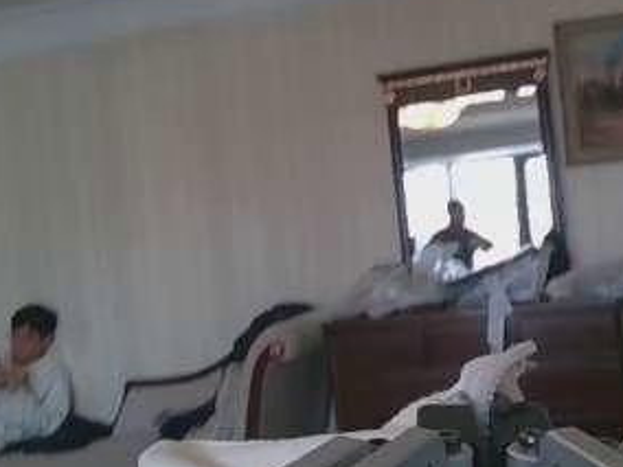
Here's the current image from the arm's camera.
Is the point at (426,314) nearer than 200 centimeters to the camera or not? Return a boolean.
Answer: false
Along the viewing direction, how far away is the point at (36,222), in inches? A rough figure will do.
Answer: Roughly 177 inches.
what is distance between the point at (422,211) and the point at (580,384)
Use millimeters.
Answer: Looks like 1053 millimeters.
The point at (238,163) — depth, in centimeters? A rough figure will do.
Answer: Its depth is about 408 centimeters.
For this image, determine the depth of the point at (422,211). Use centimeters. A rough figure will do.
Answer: I'd say 371 centimeters.
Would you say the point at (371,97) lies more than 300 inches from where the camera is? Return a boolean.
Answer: false
